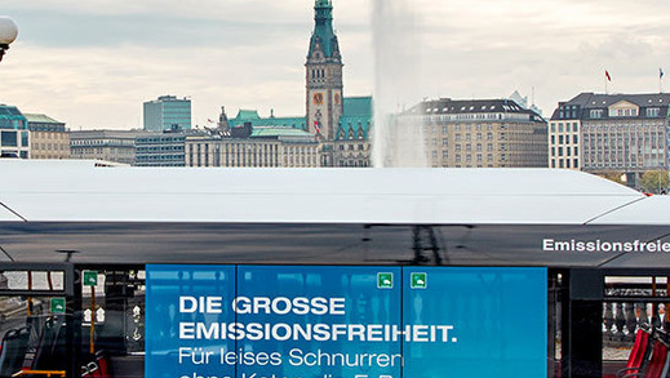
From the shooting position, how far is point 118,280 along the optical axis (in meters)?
10.5

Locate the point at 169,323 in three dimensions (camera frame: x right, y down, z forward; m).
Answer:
(-1.23, 1.00, 10.40)

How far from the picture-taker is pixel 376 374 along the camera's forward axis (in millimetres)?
10173

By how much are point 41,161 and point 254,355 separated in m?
2.63

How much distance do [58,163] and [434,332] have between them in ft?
10.5

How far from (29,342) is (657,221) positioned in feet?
15.7

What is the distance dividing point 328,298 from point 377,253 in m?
0.49

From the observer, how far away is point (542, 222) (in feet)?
33.7

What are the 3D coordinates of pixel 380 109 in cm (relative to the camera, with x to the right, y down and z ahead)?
(184, -325, 5668)

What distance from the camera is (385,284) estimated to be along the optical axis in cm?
1021

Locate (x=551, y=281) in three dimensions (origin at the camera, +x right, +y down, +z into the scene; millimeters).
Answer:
(1586, 680, 10119)

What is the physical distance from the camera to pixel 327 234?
33.9 feet

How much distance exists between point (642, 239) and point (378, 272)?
1942 millimetres

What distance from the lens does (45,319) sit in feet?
34.5

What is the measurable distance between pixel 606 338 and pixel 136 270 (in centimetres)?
352

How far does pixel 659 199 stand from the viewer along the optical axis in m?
10.3

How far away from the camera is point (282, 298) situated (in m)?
10.3

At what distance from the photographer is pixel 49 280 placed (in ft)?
34.5
